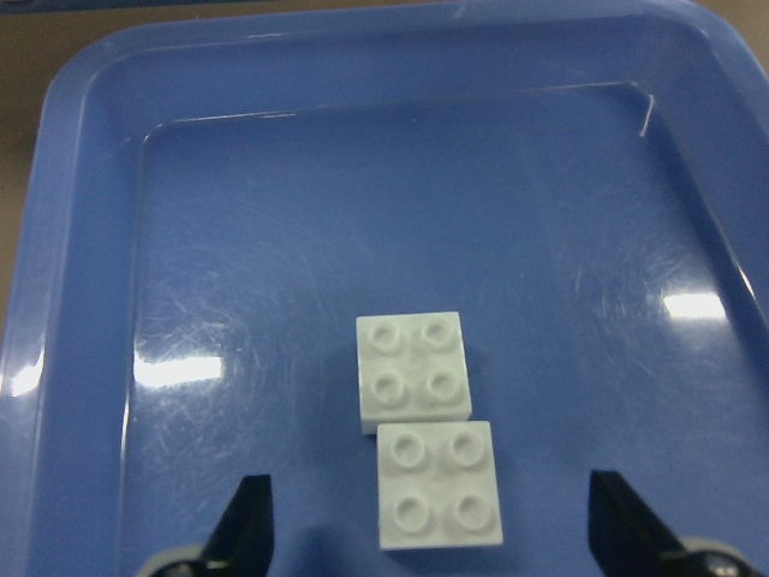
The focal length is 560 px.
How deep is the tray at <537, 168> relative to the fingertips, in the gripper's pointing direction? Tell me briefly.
2.8 inches more.

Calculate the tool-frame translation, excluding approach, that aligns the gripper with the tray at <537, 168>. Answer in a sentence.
The gripper should go 1.9 inches right and 4.0 inches up.

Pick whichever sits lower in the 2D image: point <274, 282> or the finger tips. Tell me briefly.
The finger tips are lower in the 2D image.

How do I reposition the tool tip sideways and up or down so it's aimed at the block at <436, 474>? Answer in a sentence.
You'd go 0.1 inches right and 0.4 inches up.

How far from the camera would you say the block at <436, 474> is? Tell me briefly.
Maybe 5.9 inches.

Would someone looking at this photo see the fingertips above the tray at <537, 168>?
No.

